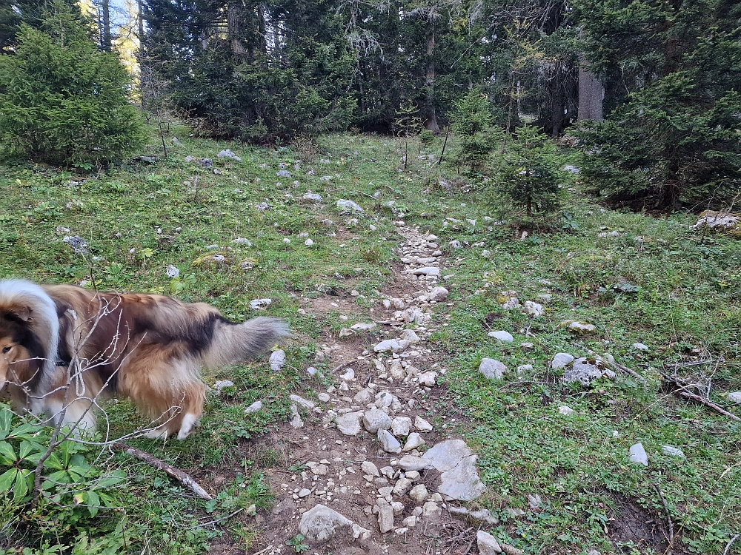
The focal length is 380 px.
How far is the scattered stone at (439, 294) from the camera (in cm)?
544.1
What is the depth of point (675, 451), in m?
2.742
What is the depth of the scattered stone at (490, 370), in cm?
368.8
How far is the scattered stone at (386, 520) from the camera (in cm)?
247.7
